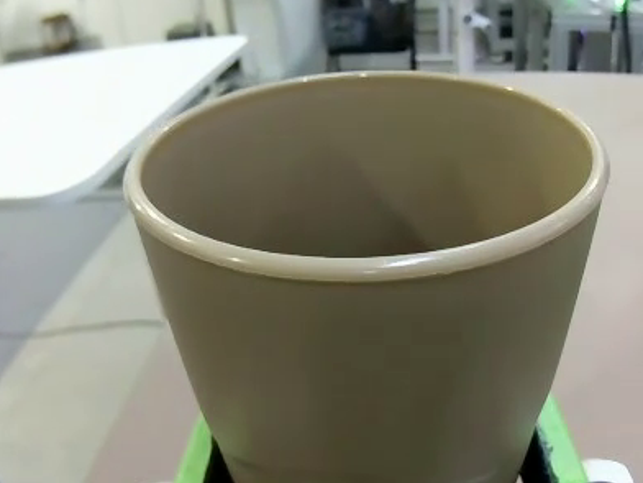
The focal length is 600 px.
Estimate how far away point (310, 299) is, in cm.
6.7
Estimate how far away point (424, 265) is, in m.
0.066
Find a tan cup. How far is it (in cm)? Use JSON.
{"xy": [399, 418], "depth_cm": 7.7}
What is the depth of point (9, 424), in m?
1.293
